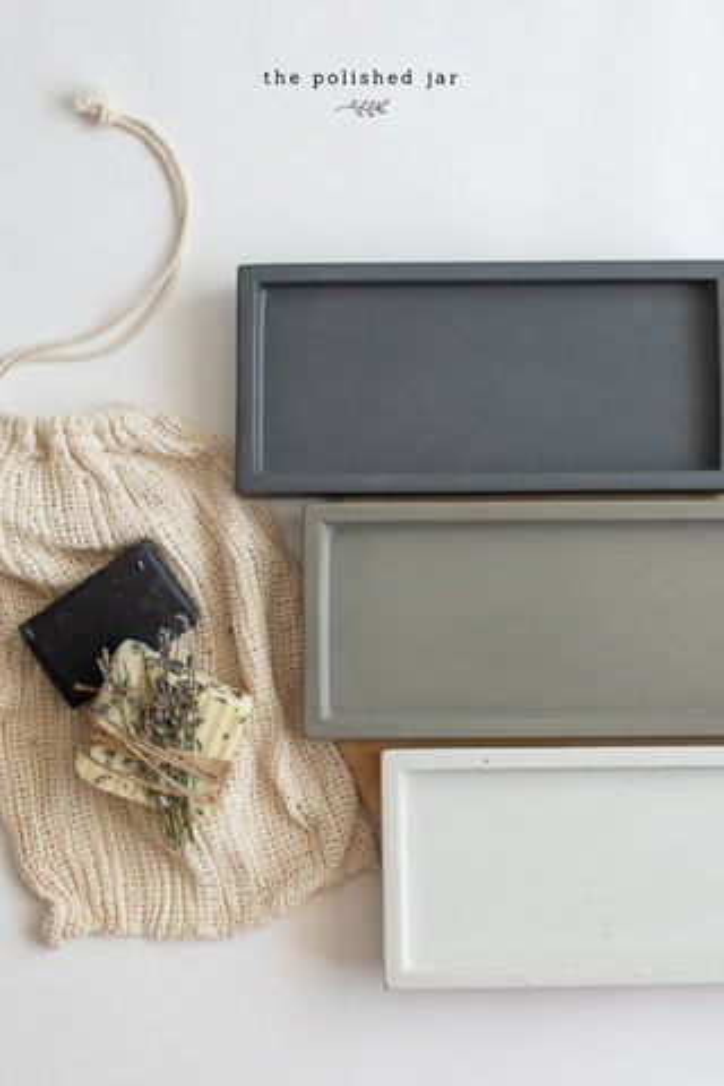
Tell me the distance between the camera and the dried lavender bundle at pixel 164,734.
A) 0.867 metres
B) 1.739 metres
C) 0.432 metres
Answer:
A)
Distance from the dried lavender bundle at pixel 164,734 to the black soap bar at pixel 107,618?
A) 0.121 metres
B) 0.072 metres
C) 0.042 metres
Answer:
B)
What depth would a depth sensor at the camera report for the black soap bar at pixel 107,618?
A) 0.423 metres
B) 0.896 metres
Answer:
B)
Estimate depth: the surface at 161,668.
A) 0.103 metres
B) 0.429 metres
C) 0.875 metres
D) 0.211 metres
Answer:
C)
